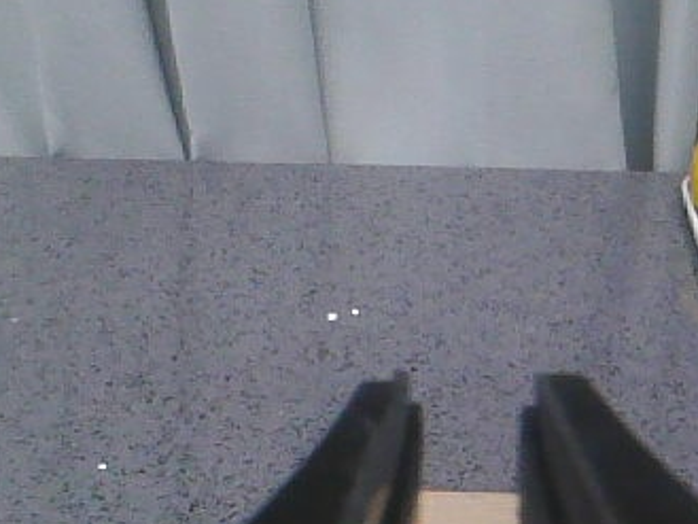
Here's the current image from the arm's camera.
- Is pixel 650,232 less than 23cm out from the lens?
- No
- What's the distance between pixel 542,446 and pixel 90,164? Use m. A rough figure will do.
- 0.59m
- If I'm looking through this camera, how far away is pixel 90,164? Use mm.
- 668mm
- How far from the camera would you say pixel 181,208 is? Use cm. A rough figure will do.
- 61cm
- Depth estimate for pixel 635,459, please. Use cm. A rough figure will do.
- 10cm
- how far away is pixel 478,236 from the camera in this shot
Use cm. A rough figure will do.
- 57cm
